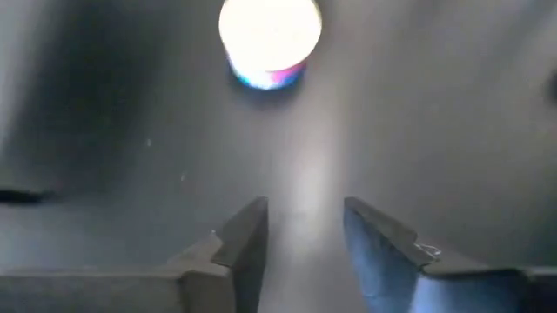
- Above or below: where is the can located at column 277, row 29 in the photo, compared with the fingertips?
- Above.
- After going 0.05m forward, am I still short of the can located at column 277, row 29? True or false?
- True.
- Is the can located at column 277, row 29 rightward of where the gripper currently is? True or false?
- False.
